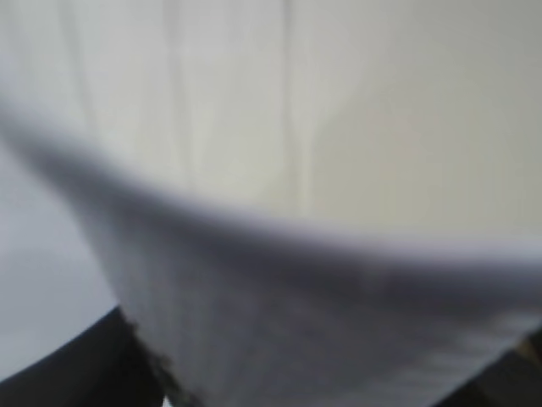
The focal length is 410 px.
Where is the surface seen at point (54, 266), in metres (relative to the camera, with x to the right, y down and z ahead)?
(-0.182, 0.062, 0.349)

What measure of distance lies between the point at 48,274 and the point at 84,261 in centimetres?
2.8

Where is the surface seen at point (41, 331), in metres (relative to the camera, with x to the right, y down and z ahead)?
(-0.168, 0.102, 0.304)

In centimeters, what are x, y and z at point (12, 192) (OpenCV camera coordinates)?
(-25.0, 0.1, 40.1)

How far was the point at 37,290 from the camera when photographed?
330 millimetres

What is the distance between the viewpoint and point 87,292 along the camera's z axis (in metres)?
0.338

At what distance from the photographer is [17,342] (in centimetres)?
29.6

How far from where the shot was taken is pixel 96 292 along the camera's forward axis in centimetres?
33.9

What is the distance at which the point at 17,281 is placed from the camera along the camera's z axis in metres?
0.333

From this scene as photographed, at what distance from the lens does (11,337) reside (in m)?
0.299

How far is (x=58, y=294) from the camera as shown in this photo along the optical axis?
0.329 metres

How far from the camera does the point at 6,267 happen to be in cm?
34.0

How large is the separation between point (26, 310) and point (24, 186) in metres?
0.146

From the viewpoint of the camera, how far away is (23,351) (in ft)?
0.959
